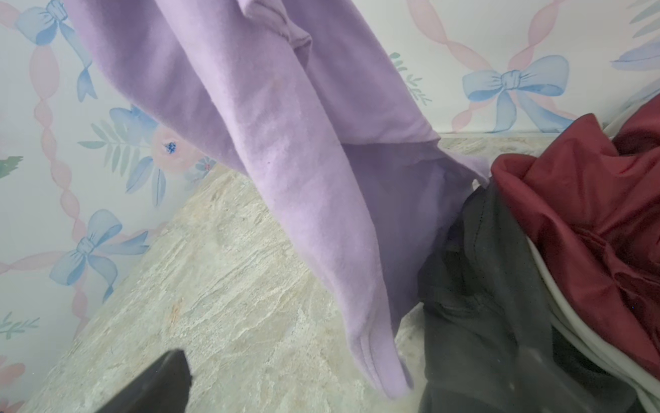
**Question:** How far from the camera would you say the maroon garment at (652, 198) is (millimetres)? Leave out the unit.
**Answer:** 210

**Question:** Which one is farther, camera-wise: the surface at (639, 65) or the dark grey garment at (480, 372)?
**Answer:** surface at (639, 65)

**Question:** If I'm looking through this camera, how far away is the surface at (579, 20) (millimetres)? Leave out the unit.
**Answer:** 376

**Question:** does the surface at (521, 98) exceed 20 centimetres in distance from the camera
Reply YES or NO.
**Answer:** YES

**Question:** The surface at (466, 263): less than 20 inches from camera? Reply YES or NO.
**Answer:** YES

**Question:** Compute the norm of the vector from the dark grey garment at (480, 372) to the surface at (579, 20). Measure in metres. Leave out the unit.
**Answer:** 0.398

